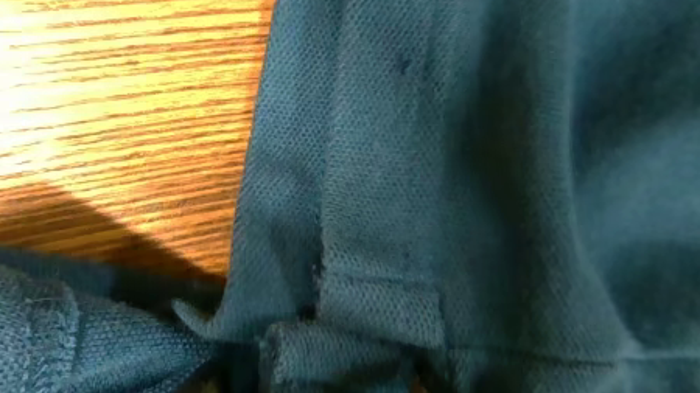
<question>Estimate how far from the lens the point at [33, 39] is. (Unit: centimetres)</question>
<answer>I'd estimate 9.1 cm.</answer>
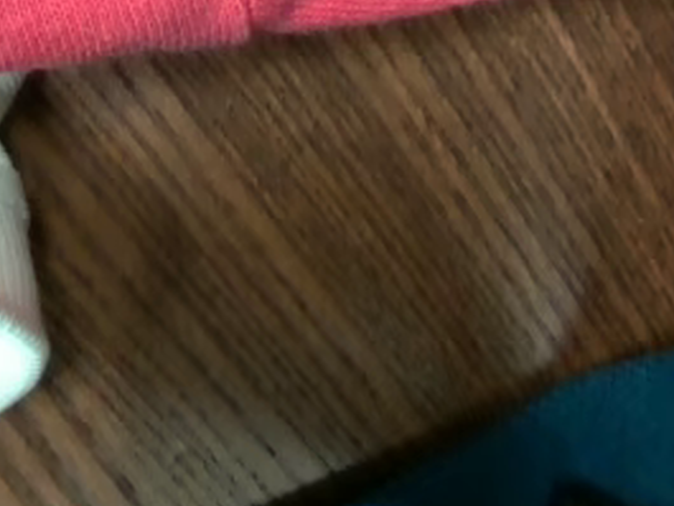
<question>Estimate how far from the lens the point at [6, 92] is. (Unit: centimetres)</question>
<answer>I'd estimate 7.7 cm.</answer>
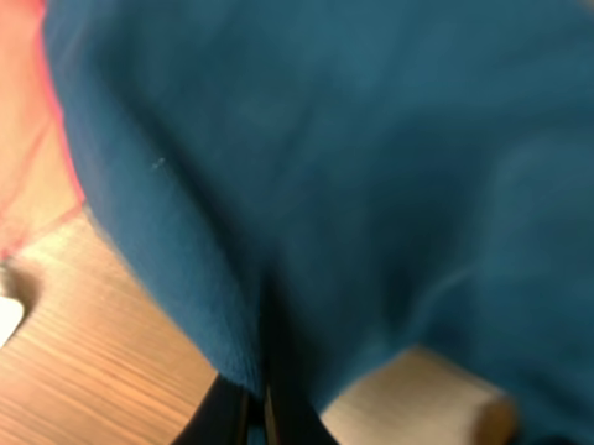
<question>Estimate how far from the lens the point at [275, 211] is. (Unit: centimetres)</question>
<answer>I'd estimate 20.5 cm.</answer>
